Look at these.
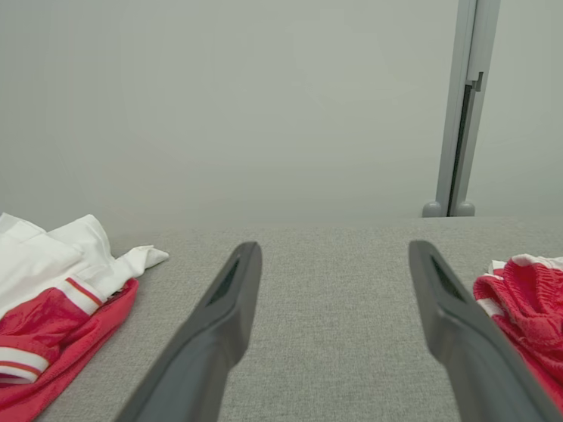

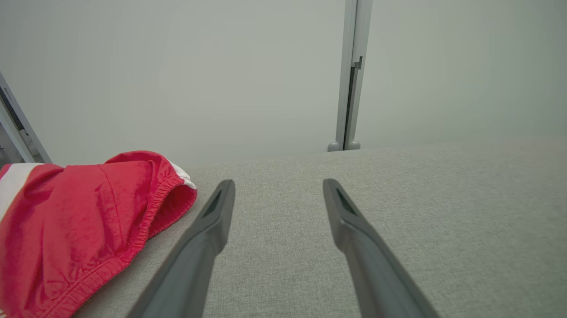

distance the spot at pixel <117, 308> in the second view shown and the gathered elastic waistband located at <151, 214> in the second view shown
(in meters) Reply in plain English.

Straight line: 0.090 meters.

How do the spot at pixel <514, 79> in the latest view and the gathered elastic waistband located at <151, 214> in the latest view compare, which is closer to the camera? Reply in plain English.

The nearer one is the gathered elastic waistband located at <151, 214> in the latest view.

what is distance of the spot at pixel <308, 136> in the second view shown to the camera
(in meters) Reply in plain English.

Roughly 0.760 meters from the viewpoint.

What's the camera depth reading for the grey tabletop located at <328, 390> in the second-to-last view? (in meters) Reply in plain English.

It's about 0.238 meters away.

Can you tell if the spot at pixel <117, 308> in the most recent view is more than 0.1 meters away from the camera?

yes

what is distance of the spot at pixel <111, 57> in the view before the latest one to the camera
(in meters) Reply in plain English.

The camera is 0.727 meters from the spot at pixel <111, 57> in the view before the latest one.

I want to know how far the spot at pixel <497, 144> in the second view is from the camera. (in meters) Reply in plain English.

Its depth is about 0.431 meters.

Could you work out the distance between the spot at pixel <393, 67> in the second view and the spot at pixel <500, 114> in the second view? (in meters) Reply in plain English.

Best guess: 0.465 meters.

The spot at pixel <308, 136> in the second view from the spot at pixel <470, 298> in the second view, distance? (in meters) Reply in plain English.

About 0.623 meters, straight-line.

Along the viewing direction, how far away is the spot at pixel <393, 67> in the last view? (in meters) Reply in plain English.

Estimated at 0.666 meters.

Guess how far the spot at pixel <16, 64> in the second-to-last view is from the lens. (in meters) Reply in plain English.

The depth is 0.756 meters.

